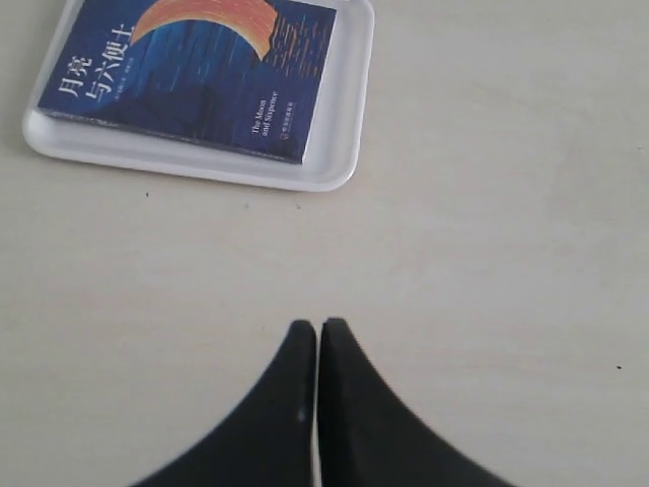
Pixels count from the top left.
- sensor-to-spot at pixel column 227, row 217 distance: 378 millimeters.
- the book @ column 192, row 72 to the spot at pixel column 640, row 338 dist: 385 millimeters.
- depth at the spot at pixel column 578, row 405: 335 millimeters.
- farther of the book @ column 192, row 72 and the spot at pixel column 40, row 416: The book @ column 192, row 72.
- measured depth of the spot at pixel column 640, row 338: 351 millimeters.
- estimated depth of the spot at pixel column 212, row 184: 387 millimeters.
- the spot at pixel column 209, row 319 vs the spot at pixel column 88, row 46 closest: The spot at pixel column 209, row 319.
